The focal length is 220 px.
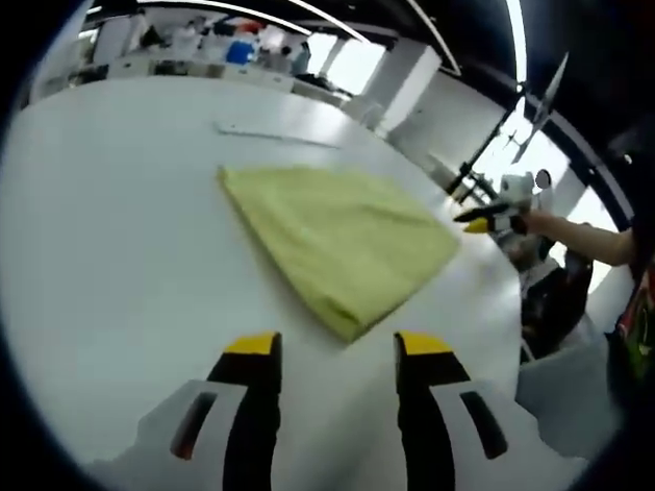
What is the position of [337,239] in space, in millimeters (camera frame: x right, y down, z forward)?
(10, -6, 216)

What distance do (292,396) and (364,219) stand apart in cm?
21.7

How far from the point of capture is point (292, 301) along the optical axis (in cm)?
15.2

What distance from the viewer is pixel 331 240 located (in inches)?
8.27

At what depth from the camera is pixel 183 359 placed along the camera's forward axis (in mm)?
91

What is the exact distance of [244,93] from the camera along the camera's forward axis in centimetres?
54.6

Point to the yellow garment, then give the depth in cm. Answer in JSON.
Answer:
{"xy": [337, 242], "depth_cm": 21.1}

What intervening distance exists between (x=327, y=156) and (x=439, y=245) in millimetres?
256

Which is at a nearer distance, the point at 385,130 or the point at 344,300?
the point at 344,300

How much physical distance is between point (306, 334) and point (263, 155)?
0.25m

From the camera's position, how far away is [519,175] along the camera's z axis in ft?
0.95

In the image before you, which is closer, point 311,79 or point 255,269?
point 255,269

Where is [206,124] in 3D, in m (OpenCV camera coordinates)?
(-0.203, -0.198, 0.288)

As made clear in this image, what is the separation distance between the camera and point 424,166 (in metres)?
4.06

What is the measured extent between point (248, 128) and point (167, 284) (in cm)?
31.9

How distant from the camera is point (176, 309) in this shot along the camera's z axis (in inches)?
4.23

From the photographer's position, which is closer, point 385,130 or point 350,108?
point 350,108

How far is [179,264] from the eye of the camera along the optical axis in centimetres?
12.8
